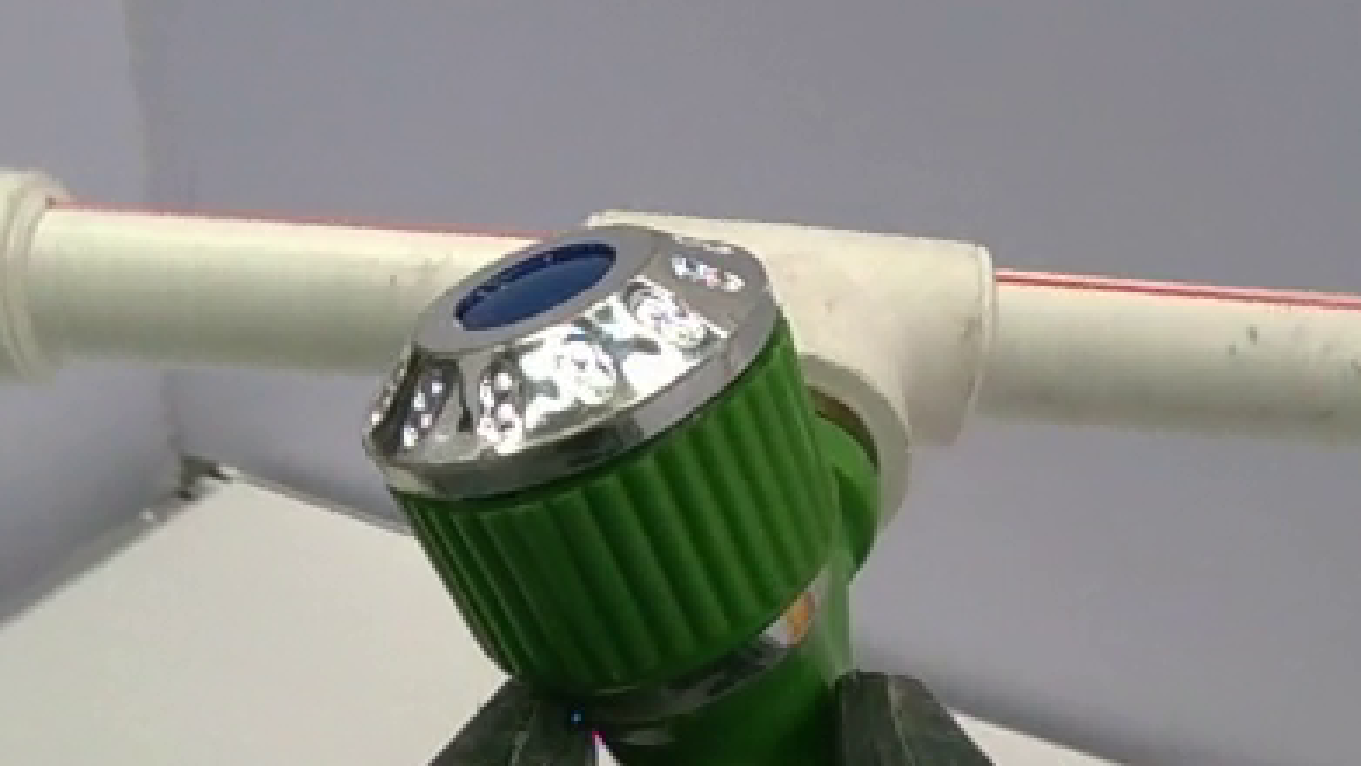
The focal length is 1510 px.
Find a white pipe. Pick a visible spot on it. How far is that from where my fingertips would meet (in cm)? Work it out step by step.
Where the fingertips would meet: pixel (716, 714), depth ≈ 14.9 cm
White pipe: pixel (151, 290), depth ≈ 23.2 cm
Forward = object depth - fingertip depth = 23.2 - 14.9 = 8.3 cm
Right of the fingertips ≈ -8.9 cm
Down from the fingertips ≈ -5.5 cm
Total distance = √(forward² + right² + down²) = √(8.3² + (-8.9)² + (-5.5)²) = 13.4 cm
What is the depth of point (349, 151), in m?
0.79
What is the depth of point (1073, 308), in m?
0.24
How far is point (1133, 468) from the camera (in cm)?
67.5
